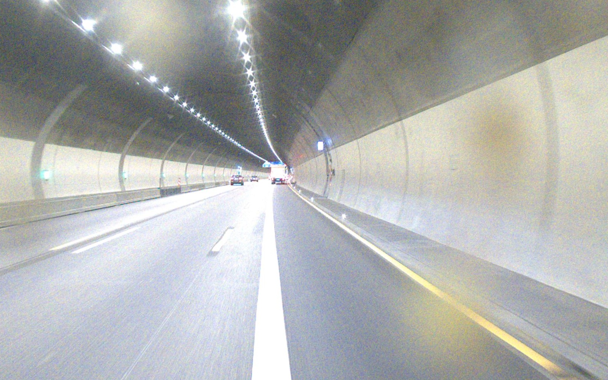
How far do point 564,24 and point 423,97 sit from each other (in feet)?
24.8

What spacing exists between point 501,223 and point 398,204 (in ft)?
29.4

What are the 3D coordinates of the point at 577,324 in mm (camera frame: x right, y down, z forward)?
(2755, 1293, 6741)

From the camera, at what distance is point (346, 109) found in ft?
93.5

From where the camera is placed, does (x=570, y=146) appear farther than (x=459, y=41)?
No

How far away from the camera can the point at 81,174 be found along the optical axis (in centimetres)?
4359

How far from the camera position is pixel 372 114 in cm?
2356

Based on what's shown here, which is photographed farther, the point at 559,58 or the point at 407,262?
the point at 407,262

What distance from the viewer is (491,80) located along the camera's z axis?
37.8ft

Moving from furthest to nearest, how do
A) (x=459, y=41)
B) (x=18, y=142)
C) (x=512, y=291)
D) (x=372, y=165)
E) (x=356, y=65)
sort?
1. (x=18, y=142)
2. (x=372, y=165)
3. (x=356, y=65)
4. (x=459, y=41)
5. (x=512, y=291)

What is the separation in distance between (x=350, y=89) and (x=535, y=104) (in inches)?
590

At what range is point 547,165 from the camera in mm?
9818

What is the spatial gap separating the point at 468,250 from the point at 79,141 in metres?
34.2

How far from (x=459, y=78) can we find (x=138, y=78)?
3094 cm

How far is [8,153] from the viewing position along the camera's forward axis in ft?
103

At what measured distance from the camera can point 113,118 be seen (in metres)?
45.5

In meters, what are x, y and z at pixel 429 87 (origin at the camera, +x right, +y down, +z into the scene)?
(2.94, -2.29, 15.39)

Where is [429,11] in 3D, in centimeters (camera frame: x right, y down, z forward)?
(243, -332, 1278)

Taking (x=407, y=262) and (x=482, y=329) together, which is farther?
(x=407, y=262)

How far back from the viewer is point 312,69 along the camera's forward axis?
28.4m

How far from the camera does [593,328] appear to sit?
21.3 feet

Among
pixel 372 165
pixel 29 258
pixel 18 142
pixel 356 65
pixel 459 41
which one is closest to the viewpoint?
pixel 29 258

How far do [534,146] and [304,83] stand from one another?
23925mm
